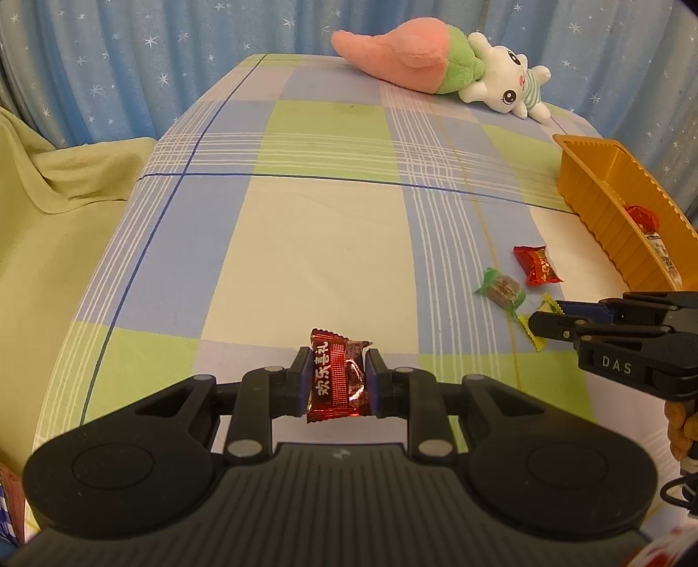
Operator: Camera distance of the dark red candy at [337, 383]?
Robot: Maybe 0.145 m.
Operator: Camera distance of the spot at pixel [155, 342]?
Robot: Maybe 0.197 m.
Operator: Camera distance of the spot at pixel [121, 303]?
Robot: Maybe 0.210 m.
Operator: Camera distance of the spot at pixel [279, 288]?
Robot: Maybe 0.231 m.
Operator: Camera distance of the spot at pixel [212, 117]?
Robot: Maybe 0.366 m.
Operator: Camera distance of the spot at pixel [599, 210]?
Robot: Maybe 0.268 m.
